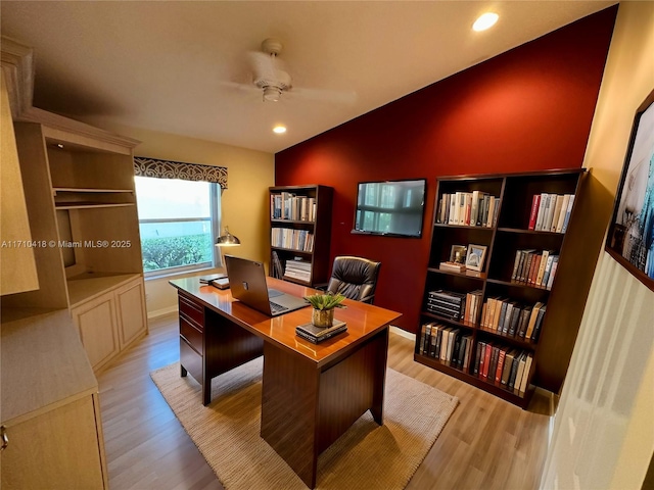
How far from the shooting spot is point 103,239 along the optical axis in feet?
8.71

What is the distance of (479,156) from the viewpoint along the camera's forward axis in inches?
92.9

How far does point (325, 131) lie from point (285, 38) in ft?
5.52

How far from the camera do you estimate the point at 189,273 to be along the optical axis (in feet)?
11.6

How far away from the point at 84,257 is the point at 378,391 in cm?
309

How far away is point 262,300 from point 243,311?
0.52 ft

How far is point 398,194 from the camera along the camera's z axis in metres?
2.85

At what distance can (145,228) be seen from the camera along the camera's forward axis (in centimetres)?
311

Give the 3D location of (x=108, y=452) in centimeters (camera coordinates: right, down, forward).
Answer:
(-127, 121, 152)

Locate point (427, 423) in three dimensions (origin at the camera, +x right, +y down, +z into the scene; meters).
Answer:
(0.70, 1.24, 1.82)

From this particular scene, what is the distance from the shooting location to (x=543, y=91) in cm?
203

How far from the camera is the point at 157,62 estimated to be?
5.94ft

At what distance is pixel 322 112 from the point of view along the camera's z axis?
2.88 meters

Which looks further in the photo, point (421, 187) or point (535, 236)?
point (421, 187)

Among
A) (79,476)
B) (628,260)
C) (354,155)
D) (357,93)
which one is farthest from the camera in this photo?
(354,155)

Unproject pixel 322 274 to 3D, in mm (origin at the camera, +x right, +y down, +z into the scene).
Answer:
(-63, 399, 3584)

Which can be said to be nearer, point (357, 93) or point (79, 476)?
point (79, 476)

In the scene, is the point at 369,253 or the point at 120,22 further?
the point at 369,253

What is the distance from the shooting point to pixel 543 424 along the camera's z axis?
1.83 m

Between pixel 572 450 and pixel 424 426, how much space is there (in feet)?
3.34

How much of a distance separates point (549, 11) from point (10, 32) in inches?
128

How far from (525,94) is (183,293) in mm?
3092

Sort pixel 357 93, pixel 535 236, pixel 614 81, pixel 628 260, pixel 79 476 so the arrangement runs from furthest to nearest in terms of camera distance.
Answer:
1. pixel 357 93
2. pixel 535 236
3. pixel 614 81
4. pixel 79 476
5. pixel 628 260
